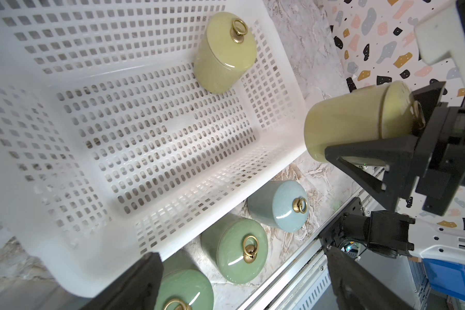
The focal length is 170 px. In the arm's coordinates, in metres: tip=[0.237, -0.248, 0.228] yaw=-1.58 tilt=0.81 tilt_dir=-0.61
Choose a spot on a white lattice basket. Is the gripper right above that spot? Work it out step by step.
White lattice basket: pixel (133, 155)
Where the gripper would land: (193, 226)
Error right in the image ≈ -0.066 m
Error up in the image ≈ 0.085 m
Image right, in the arm's axes = (cos(yaw), sin(yaw)) = (cos(-1.58), sin(-1.58)) = (-0.009, -1.000)
Image up, in the arm's axes = (-sin(yaw), cos(yaw)) = (1.000, -0.009)
Move = error right × image right + error up × image up = -0.066 × (-0.009, -1.000) + 0.085 × (1.000, -0.009) = (0.086, 0.065) m
Target = tip + move = (0.237, -0.248) + (0.086, 0.065) = (0.323, -0.183) m
Distance to move = √(0.086² + 0.065²) = 0.108 m
Lined up (within 0.02 m)? 0.108 ≥ 0.02, so no
